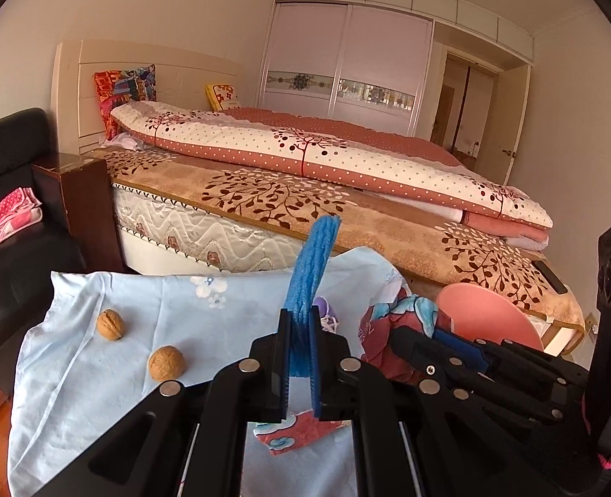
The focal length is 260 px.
- which one closer to camera, the spot at pixel 145,108 or the spot at pixel 383,87?
- The spot at pixel 145,108.
- which one closer to camera, the spot at pixel 179,405 or the spot at pixel 275,94?
- The spot at pixel 179,405.
- which one closer to camera, the spot at pixel 289,52 or the spot at pixel 366,194?
- The spot at pixel 366,194.
- Estimate the distance that separates the spot at pixel 179,405 and the spot at pixel 289,52.
- About 311.3 centimeters.
- From the camera, how far is the spot at pixel 367,370?
- About 7.7 centimeters.
- How far is the spot at pixel 275,94 located from the spot at pixel 367,370?
- About 304.0 centimeters.
